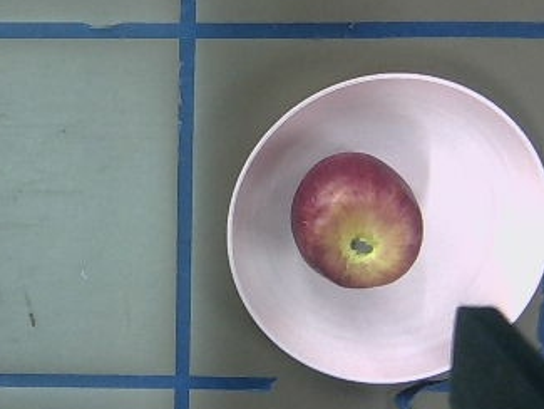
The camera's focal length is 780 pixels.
Input: Look at the apple: is the plate at column 471, row 165 to its left or its right in the photo?
Output: right
Input: Is the apple thinner than 90 millimetres in width?
Output: yes
